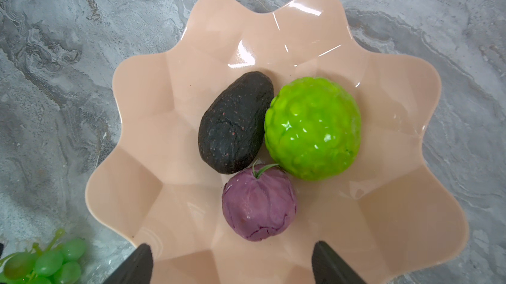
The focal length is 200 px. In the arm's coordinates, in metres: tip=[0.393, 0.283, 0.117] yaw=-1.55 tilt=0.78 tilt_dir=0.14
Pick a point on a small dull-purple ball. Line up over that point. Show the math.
Small dull-purple ball: at (259, 201)
Going straight down, the gripper lands at: (242, 239)
Error right in the picture ≈ 0.012 m
Error up in the picture ≈ 0.024 m
Picture right, in the arm's axes = (cos(yaw), sin(yaw)) = (cos(-1.55), sin(-1.55)) = (0.021, -1.000)
Picture up, in the arm's axes = (-sin(yaw), cos(yaw)) = (1.000, 0.021)
Move = error right * picture right + error up * picture up = 0.012 * (0.021, -1.000) + 0.024 * (1.000, 0.021) = (0.024, -0.011) m
Target = tip + move = (0.393, 0.283) + (0.024, -0.011) = (0.417, 0.272) m
Length of the move = sqrt(0.024^2 + (-0.011)^2) = 0.026 m
Lined up before moving (within 0.02 m)? 0.026 >= 0.02, so no
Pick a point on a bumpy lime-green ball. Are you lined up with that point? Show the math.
Bumpy lime-green ball: at (313, 114)
Going straight down, the gripper lands at: (242, 239)
Error right in the picture ≈ 0.050 m
Error up in the picture ≈ 0.075 m
Picture right, in the arm's axes = (cos(yaw), sin(yaw)) = (cos(-1.55), sin(-1.55)) = (0.021, -1.000)
Picture up, in the arm's axes = (-sin(yaw), cos(yaw)) = (1.000, 0.021)
Move = error right * picture right + error up * picture up = 0.050 * (0.021, -1.000) + 0.075 * (1.000, 0.021) = (0.076, -0.048) m
Target = tip + move = (0.393, 0.283) + (0.076, -0.048) = (0.469, 0.235) m
Length of the move = sqrt(0.076^2 + (-0.048)^2) = 0.090 m
Lined up (within 0.02 m)? 0.090 >= 0.02, so no
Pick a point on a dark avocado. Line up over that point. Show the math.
Dark avocado: at (231, 130)
Going straight down, the gripper lands at: (242, 239)
Error right in the picture ≈ -0.007 m
Error up in the picture ≈ 0.075 m
Picture right, in the arm's axes = (cos(yaw), sin(yaw)) = (cos(-1.55), sin(-1.55)) = (0.021, -1.000)
Picture up, in the arm's axes = (-sin(yaw), cos(yaw)) = (1.000, 0.021)
Move = error right * picture right + error up * picture up = -0.007 * (0.021, -1.000) + 0.075 * (1.000, 0.021) = (0.075, 0.009) m
Target = tip + move = (0.393, 0.283) + (0.075, 0.009) = (0.468, 0.292) m
Length of the move = sqrt(0.075^2 + 0.009^2) = 0.076 m
Lined up before moving (within 0.02 m)? 0.076 >= 0.02, so no
